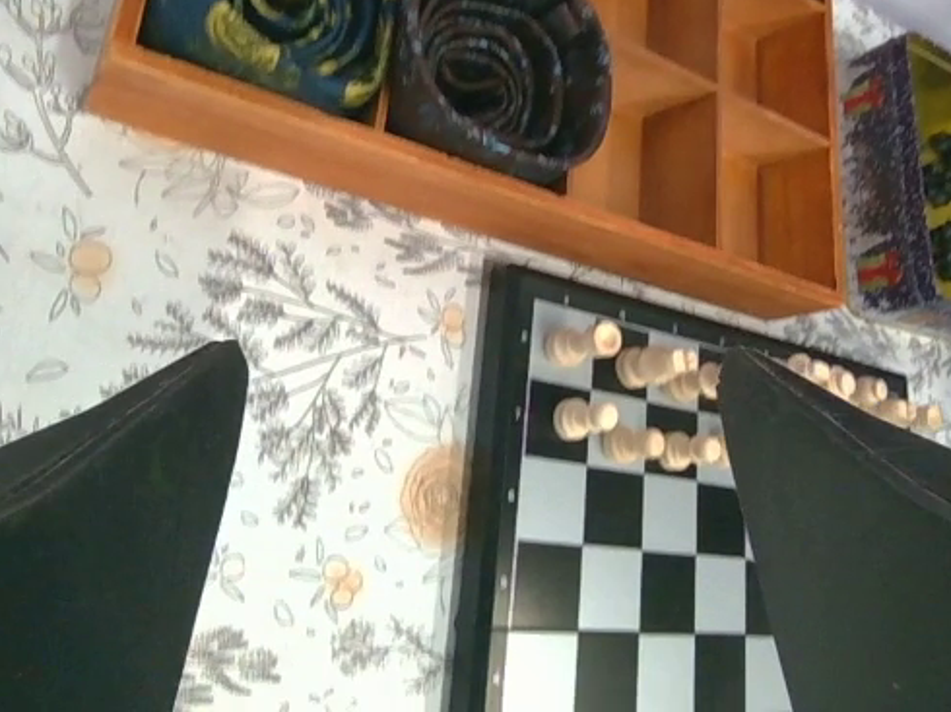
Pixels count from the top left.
**Question:** What's the along-axis gap between the gripper tips and the board at x=610, y=614?
**Answer:** About 2.3 cm.

**Question:** How far do I shift left or right to line up with the board at x=610, y=614?
**Answer:** About 4.8 cm to the right, I think.

**Question:** How far apart sideways are the gripper tips and the wooden divided tray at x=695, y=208, and in what direction?
**Answer:** Probably 9.4 cm to the right.

